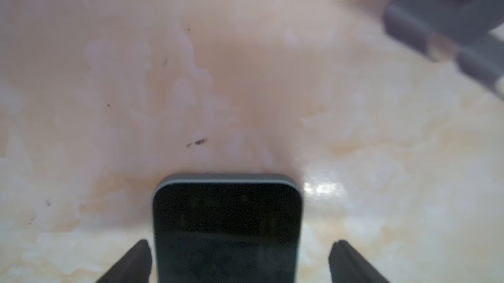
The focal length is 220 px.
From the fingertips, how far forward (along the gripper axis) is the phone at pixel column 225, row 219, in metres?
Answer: 0.013
